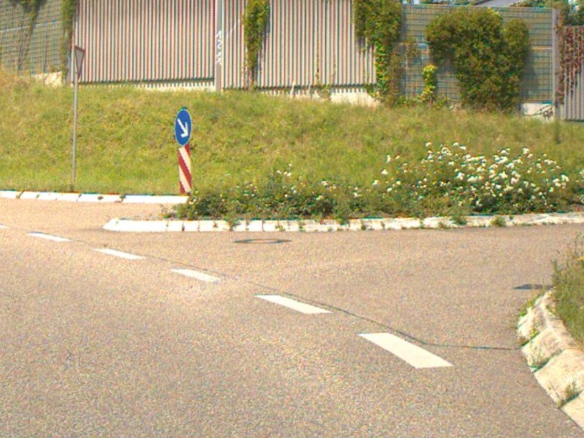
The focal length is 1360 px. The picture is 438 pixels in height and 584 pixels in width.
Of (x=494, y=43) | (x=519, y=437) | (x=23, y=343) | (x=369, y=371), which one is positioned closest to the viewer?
(x=519, y=437)

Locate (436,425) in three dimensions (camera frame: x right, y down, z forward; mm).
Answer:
(735, 1006, 7096)

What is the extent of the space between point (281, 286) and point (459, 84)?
25443mm

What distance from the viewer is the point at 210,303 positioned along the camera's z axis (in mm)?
12633

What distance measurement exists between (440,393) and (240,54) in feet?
106

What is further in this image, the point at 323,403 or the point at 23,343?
the point at 23,343

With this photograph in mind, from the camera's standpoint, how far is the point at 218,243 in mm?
19424

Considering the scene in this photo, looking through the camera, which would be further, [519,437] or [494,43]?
[494,43]

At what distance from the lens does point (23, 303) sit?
12665 mm

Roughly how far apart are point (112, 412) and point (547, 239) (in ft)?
43.3

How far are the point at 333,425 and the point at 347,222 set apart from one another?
14.8 meters

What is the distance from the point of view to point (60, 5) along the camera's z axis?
138 ft

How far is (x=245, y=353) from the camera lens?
31.5ft

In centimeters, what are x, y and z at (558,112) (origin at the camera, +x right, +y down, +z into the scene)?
(762, -292, 3935)

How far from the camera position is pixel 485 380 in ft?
27.2

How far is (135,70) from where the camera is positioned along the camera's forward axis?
1613 inches

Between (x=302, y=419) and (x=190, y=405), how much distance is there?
0.75 meters

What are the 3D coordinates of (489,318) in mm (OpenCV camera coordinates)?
(1590, 755, 11154)

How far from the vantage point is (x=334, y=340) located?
1007 centimetres

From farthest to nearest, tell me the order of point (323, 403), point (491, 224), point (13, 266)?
point (491, 224)
point (13, 266)
point (323, 403)

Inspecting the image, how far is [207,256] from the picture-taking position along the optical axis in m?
17.7

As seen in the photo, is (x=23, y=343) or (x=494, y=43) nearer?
(x=23, y=343)

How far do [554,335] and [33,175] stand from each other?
26754mm
